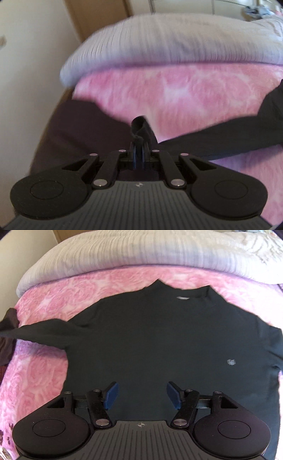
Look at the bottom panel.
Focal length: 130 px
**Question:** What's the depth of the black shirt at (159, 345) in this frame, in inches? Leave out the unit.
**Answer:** 10.9

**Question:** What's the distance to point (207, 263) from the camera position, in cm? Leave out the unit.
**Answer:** 37.0

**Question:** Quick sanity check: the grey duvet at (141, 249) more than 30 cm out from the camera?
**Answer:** yes

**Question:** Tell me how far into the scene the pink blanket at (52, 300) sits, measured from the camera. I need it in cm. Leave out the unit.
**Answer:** 42.5

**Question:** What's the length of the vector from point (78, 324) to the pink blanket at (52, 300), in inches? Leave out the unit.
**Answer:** 10.1

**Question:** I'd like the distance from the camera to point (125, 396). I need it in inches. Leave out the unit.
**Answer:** 9.4

